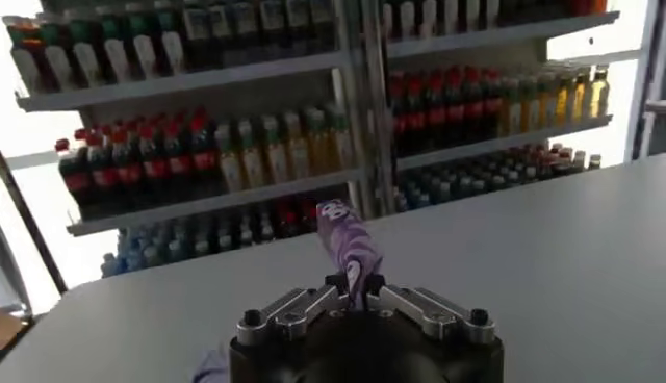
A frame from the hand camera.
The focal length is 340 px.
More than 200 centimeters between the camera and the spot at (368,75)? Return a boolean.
False
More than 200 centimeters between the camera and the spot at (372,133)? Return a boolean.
False
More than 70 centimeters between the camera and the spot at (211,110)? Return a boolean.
True
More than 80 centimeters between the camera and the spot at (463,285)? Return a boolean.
False
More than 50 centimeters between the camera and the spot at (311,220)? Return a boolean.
True
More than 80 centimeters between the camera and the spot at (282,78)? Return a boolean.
True
